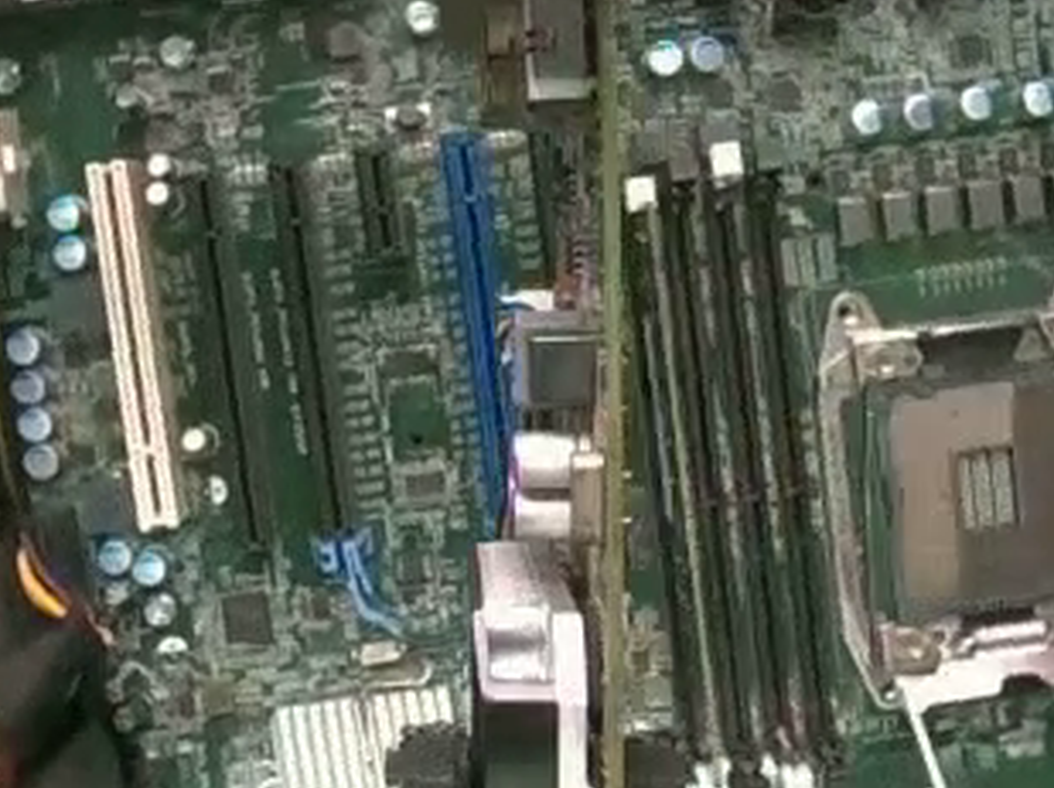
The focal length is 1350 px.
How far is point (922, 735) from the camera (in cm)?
32.6
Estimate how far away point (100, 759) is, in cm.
31.8
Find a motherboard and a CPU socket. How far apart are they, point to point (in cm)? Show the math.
Motherboard: pixel (980, 267), depth ≈ 32.6 cm
CPU socket: pixel (980, 434), depth ≈ 32.7 cm
Difference across the image ≈ 4.1 cm
Depth difference = 32.7 − 32.6 = 0.1 cm
Distance = √(difference across the image² + depth difference²) = √(4.1² + 0.1²) = 4.1 cm
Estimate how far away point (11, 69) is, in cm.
32.0
